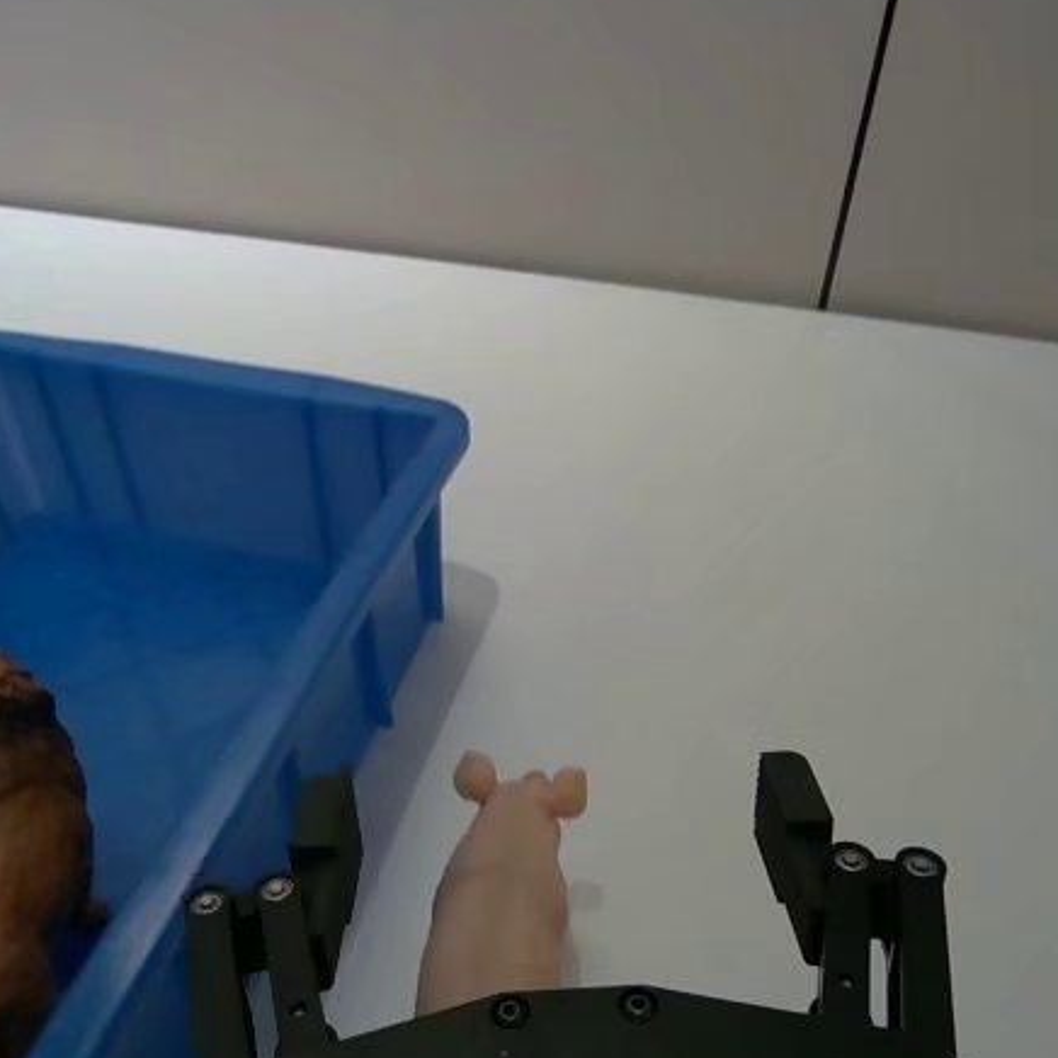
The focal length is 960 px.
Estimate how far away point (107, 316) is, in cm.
48.1
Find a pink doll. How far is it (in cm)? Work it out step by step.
Position in the image: (498, 911)
Edges: (442, 882), (567, 903)
Apparent size = √((567 - 442)² + (903 - 882)²) = 127 px
Physical size ≈ 2.6 cm
Distance from the camera = focal length × physical size / apparent size = 960 × 2.6 / 127 = 19.7 cm
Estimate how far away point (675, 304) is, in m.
0.503
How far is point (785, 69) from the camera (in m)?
0.447
